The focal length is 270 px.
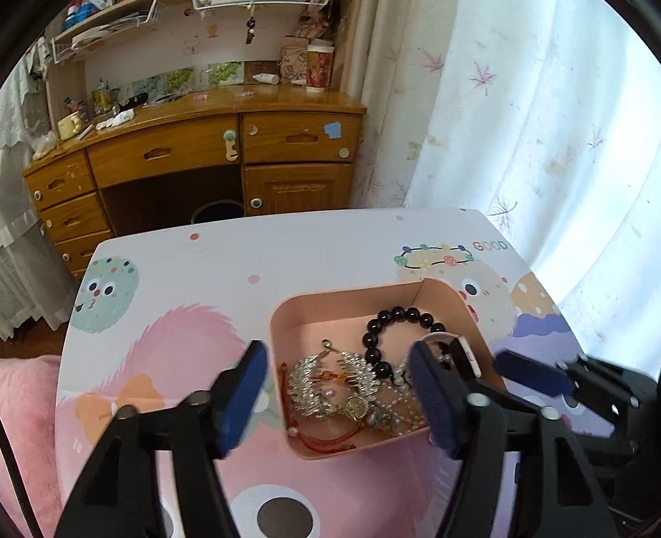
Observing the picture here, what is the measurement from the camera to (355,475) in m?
0.16

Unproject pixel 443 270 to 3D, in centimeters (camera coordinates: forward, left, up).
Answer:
(33.1, -14.9, -0.1)

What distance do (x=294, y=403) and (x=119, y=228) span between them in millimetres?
947

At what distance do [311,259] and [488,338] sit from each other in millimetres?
228

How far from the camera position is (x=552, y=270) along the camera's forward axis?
319mm

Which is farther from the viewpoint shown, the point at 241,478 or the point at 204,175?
the point at 204,175

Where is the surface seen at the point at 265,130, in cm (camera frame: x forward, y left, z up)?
(64.4, 17.7, 37.7)

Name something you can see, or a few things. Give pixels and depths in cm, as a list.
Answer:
- pink tray [358,298]: 24.0 cm

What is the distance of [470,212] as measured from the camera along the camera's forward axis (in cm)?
45.3

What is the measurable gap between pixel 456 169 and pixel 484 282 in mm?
251

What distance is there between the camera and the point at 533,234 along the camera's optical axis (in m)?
0.35

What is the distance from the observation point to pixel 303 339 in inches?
9.43

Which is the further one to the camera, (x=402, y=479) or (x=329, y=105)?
(x=329, y=105)

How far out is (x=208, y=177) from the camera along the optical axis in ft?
3.15

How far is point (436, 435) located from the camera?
70mm

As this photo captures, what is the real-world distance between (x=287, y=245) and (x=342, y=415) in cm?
20.8

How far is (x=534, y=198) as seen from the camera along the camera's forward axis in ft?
1.06

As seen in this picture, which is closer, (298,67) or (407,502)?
(407,502)
